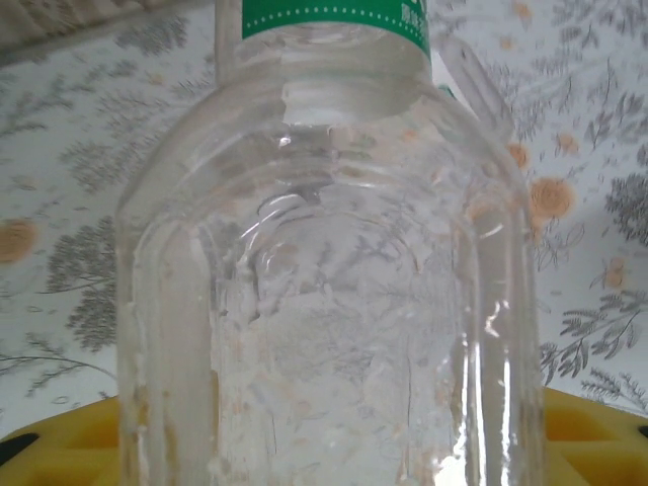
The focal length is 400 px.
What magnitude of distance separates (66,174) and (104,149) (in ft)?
0.101

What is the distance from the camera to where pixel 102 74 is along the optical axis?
30.0cm

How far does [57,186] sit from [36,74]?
3.96 inches

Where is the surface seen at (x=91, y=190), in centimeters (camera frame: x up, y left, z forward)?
(3.6, 16.3, 27.0)

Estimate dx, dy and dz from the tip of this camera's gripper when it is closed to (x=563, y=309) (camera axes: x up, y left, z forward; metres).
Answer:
(-0.009, -0.152, 0.161)

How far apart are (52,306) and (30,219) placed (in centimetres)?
6.4

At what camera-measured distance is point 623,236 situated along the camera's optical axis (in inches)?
10.75

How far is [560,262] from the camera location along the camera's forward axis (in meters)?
0.265

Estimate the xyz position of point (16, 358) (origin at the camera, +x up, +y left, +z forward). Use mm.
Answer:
(-69, 186, 234)

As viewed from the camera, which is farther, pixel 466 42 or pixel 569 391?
pixel 466 42

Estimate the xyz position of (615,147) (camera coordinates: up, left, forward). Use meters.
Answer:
(0.073, -0.218, 0.296)

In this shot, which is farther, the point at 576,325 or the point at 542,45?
the point at 542,45

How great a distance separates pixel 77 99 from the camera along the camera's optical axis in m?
0.292

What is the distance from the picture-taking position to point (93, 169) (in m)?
0.275

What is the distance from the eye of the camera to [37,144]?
280mm

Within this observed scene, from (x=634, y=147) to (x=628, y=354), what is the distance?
0.158 m

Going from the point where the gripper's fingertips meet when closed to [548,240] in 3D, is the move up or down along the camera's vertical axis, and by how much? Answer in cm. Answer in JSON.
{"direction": "up", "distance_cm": 3.7}

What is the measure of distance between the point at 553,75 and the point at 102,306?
0.374 m

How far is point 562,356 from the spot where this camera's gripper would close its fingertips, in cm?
21.4

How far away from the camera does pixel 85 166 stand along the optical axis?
275 mm

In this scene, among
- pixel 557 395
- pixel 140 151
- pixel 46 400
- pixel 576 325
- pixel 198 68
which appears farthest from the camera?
pixel 198 68

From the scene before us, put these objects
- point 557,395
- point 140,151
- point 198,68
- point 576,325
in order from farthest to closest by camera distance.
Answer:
point 198,68
point 140,151
point 576,325
point 557,395

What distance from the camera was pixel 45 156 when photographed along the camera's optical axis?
0.276m

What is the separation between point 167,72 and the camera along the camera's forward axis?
30.3 cm

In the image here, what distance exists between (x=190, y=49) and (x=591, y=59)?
1.072ft

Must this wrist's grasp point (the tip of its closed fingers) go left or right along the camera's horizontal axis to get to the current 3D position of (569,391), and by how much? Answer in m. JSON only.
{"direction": "right", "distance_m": 0.147}

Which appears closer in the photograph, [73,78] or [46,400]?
[46,400]
